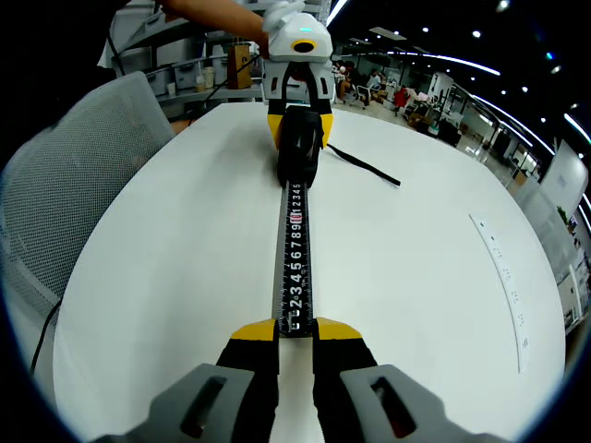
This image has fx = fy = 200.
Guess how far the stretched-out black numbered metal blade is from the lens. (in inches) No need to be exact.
5 inches

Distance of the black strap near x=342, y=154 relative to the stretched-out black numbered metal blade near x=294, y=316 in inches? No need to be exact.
10 inches

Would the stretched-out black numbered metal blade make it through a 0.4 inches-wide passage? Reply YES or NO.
NO

